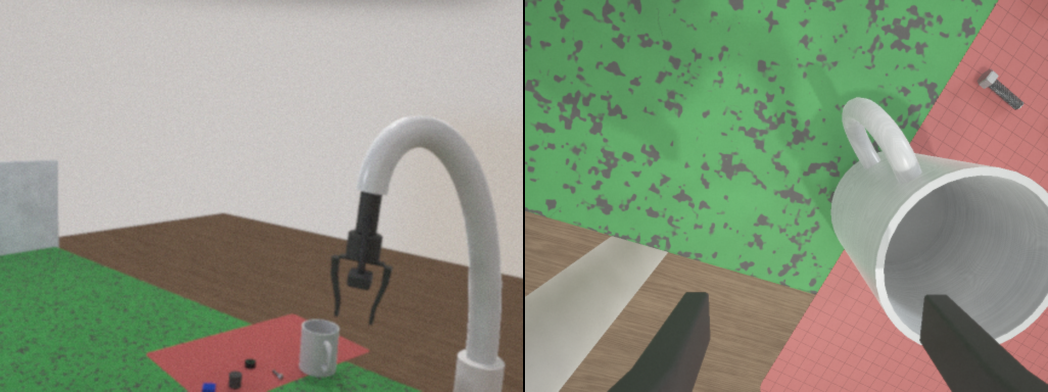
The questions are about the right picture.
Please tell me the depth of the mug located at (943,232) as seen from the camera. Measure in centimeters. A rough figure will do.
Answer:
20
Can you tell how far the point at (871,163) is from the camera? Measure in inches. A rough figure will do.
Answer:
7
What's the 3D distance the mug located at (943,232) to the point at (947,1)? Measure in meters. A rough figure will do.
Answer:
0.13
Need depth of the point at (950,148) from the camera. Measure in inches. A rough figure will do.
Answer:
8
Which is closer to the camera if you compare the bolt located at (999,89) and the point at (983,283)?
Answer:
point at (983,283)
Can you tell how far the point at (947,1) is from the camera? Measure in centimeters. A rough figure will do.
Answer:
19
